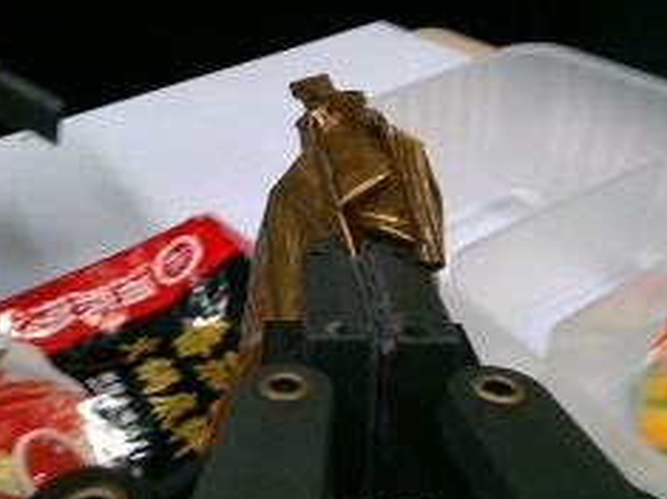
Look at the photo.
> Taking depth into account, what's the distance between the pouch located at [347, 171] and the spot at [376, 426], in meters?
0.067
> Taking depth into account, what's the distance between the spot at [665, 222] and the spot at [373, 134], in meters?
0.227
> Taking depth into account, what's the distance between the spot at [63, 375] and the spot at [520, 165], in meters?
0.272
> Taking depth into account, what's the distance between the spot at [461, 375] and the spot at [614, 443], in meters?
0.156
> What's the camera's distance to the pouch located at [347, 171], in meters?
0.135
